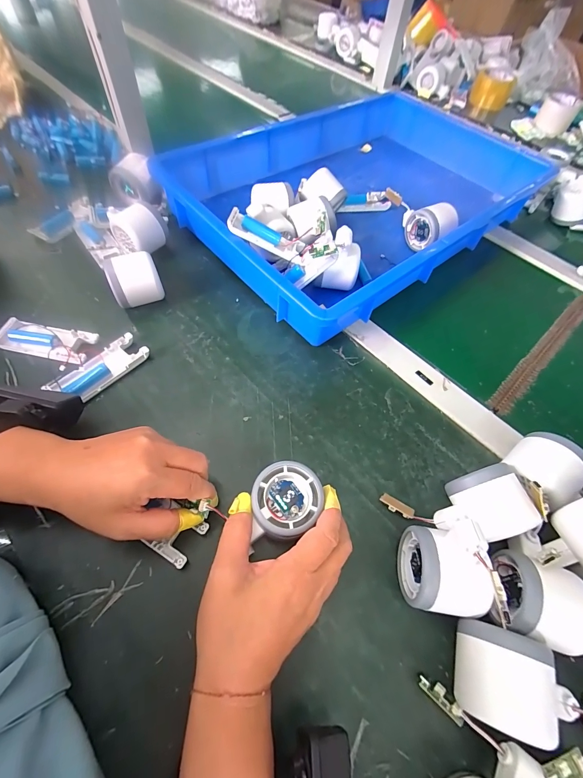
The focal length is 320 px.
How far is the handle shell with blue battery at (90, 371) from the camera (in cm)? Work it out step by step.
Edge pixels: (42, 390), (131, 333)
Real size: about 11.7 cm
Size in pixels = sqrt((131 - 42)^2 + (390 - 333)^2) = 106 px
Depth = focal length * real size / size in pixels = 320 * 11.7 / 106 = 35.3 cm
